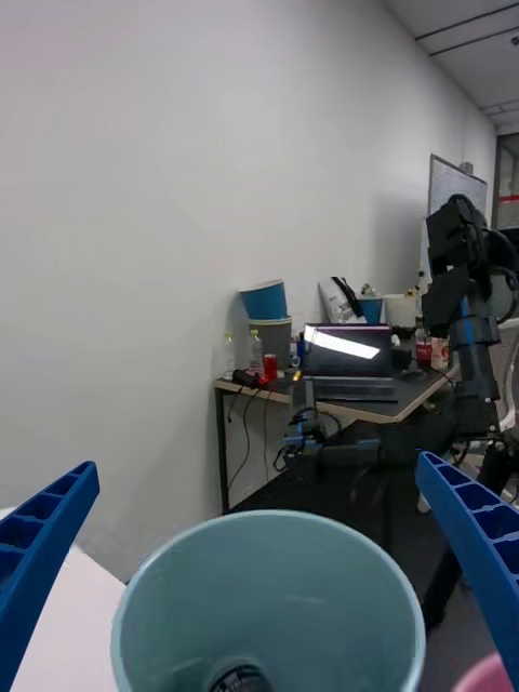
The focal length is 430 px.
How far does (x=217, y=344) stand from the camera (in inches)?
72.06

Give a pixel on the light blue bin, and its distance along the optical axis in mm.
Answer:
(268, 606), 313 mm

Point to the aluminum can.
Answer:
[241, 679]

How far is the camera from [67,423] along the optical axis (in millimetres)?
1338

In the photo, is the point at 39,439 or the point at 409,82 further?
the point at 409,82

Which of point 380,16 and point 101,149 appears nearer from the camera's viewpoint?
point 101,149

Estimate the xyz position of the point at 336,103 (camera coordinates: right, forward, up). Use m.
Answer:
(0.461, 2.375, 1.389)

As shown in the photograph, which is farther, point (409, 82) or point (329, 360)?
point (409, 82)

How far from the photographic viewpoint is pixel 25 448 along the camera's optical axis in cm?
124.5

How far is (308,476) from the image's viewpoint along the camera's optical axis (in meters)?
0.518

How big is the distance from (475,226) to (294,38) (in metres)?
2.081

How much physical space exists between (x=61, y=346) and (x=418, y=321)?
2043 mm

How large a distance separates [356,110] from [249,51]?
3.288ft

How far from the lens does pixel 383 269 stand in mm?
3094

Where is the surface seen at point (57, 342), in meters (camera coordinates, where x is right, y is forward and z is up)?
(-0.601, 1.289, 0.021)

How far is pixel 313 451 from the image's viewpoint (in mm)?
511

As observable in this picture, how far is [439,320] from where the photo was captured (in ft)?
1.503

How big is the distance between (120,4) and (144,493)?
1.661 m

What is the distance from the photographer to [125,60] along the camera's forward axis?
1362 mm
